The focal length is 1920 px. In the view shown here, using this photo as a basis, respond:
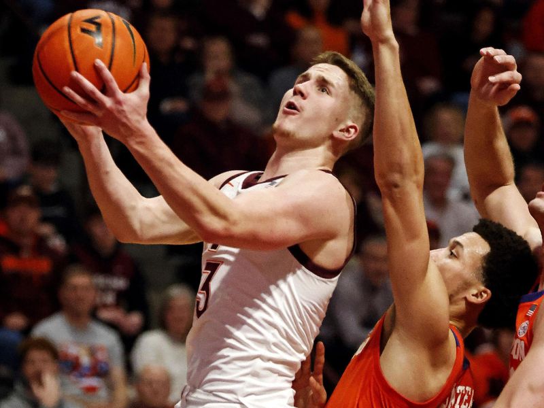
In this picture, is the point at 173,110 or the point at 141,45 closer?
the point at 141,45

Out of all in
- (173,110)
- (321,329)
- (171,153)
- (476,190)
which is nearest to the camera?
(171,153)

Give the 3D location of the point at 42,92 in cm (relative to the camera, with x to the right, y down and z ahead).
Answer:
(-80, -39, 666)

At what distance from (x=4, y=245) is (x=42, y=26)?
4374mm

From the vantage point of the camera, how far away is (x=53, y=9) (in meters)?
18.7

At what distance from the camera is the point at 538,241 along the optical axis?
26.6ft

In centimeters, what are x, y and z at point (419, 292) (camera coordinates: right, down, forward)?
(54, 32, 700)

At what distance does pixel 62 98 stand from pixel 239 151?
10.6 metres

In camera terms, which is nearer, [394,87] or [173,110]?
[394,87]

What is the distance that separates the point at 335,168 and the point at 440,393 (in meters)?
10.1

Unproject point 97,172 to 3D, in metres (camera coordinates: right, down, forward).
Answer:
(-0.69, -0.12, 7.55)

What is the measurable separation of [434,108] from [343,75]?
1156cm

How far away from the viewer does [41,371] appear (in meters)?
13.2

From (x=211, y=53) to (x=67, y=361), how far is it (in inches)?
207

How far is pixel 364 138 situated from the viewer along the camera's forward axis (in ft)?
25.6

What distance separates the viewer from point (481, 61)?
798 centimetres

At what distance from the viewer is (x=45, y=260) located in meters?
15.0

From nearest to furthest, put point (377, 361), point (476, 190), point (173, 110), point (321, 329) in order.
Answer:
point (377, 361) < point (476, 190) < point (321, 329) < point (173, 110)

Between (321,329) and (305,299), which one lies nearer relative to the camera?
(305,299)

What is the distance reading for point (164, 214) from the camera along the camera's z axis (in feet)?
25.3

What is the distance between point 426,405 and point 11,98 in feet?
39.2

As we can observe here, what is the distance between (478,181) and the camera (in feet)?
28.7

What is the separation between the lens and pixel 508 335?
48.2 feet
